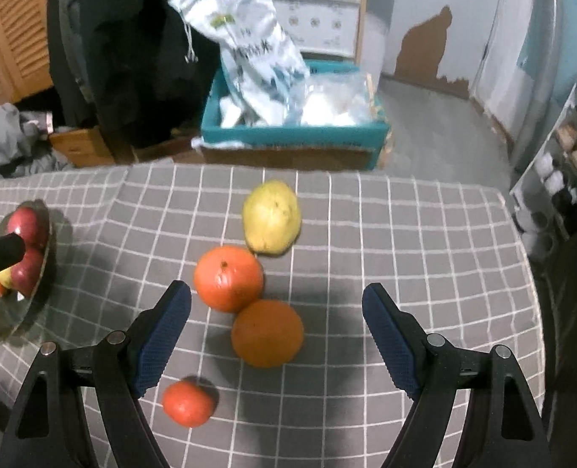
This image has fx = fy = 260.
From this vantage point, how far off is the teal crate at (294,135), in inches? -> Roughly 17.0 inches.
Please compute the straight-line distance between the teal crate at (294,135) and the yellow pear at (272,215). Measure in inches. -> Around 9.6 inches, point to point.
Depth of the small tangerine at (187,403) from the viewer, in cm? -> 16.8 centimetres, roughly.
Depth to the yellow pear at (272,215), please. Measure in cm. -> It's roughly 24.5 centimetres from the lens.
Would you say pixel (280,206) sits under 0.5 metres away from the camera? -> Yep
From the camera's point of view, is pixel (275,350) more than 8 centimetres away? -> Yep
